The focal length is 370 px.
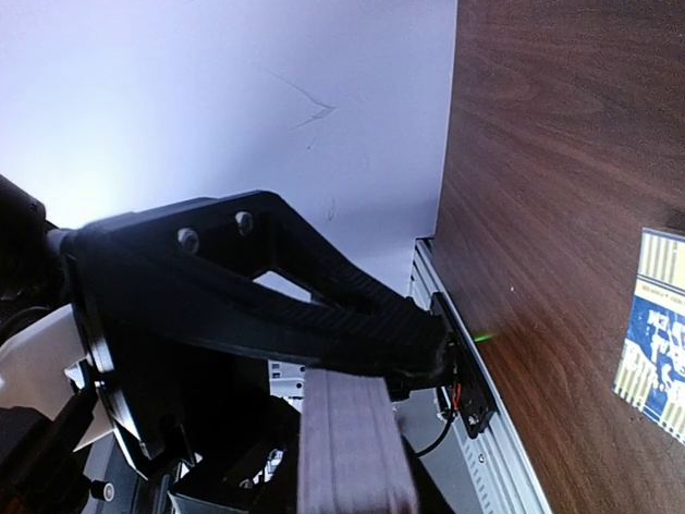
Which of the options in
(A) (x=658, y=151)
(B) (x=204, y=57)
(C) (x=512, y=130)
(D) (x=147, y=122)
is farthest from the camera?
(D) (x=147, y=122)

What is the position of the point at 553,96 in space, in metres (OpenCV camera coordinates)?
(0.154, -0.117, 0.221)

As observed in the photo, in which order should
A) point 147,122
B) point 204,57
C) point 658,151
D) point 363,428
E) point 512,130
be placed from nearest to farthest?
point 363,428 < point 658,151 < point 512,130 < point 204,57 < point 147,122

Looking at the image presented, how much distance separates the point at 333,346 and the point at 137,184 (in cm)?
53.8

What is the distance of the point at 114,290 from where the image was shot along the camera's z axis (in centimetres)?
7.8

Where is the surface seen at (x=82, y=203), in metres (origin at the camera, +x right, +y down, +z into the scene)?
(-0.430, -0.088, 0.502)

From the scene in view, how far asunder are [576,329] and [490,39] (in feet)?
0.889

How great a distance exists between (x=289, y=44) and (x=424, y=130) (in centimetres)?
21.6

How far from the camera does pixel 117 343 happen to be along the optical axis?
0.083 metres

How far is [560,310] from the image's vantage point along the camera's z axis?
0.237m

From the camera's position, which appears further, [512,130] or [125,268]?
[512,130]

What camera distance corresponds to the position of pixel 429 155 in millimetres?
503

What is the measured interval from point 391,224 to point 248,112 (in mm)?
273

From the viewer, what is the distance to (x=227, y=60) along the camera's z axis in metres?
0.417

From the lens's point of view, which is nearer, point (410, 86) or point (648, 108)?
point (648, 108)

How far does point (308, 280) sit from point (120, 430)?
0.084 metres

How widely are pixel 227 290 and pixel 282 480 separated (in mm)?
45

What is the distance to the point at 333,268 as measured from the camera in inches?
4.16

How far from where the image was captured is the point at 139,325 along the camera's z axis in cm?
8.1

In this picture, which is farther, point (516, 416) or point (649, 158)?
point (516, 416)

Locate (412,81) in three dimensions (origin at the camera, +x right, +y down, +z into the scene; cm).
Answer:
(9.1, -23.1, 44.3)

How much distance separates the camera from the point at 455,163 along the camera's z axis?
0.421m

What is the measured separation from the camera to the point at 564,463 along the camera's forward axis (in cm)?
21.4
